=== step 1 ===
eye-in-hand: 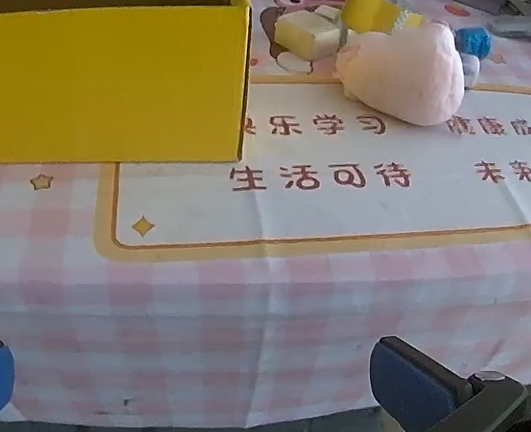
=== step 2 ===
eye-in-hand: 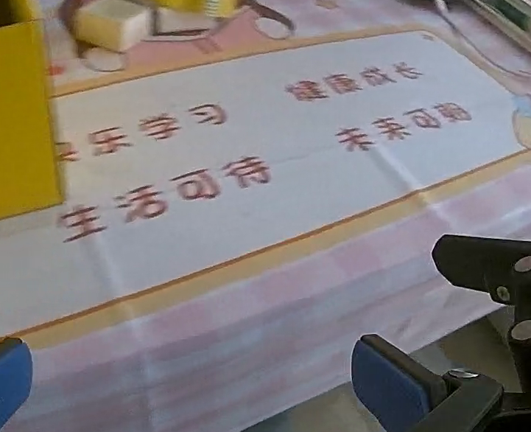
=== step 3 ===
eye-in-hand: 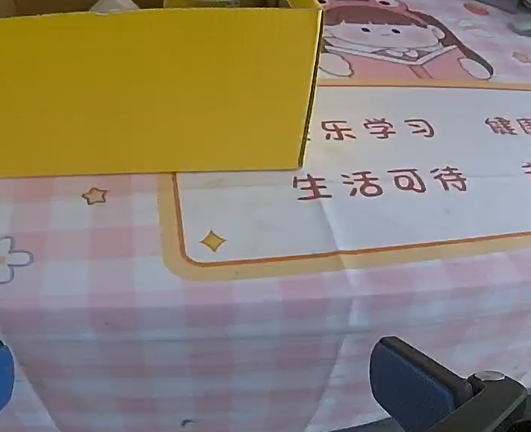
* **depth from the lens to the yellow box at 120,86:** 31 cm
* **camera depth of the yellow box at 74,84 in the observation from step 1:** 32 cm
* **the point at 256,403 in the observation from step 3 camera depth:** 36 cm
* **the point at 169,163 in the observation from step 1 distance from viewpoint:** 38 cm
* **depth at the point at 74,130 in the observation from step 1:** 35 cm
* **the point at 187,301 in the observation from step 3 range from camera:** 29 cm
